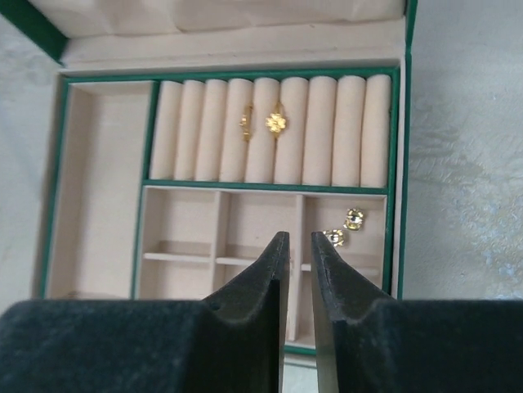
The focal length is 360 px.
What side-to-side motion aligns the claw with the gold stud at 355,214?
1: left 31 millimeters
2: right 31 millimeters

2

Does the box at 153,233 appear on the right-hand side relative to the gripper?
1: Yes
2: No

2

Quick check: fingertips to the box, along the approach axis, how far?
1: 175 millimeters
2: 40 millimeters
3: 19 millimeters
4: 83 millimeters

2

Is the lid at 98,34 positioned less than 100 millimeters from the arm's fingertips?
1: Yes
2: No

2

